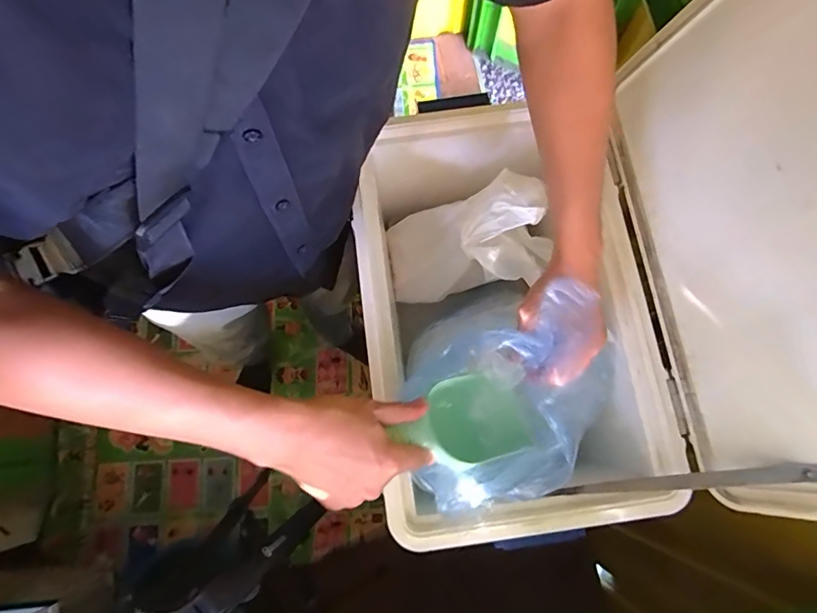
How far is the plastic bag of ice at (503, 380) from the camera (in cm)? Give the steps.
Edge pixels: (489, 287), (489, 505)
True size ≈ 23.3 cm
Apparent size = 505 - 287 = 218 px
Focal length ≈ 460 px
Depth = focal length × true size / apparent size = 460 × 23.3 / 218 = 49.2 cm
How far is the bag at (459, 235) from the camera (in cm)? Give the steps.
Edge pixels: (387, 240), (546, 212)
True size ≈ 20.8 cm
Apparent size = √((546 - 387)² + (240 - 212)²) = 161 px
Depth = focal length × true size / apparent size = 460 × 20.8 / 161 = 59.4 cm
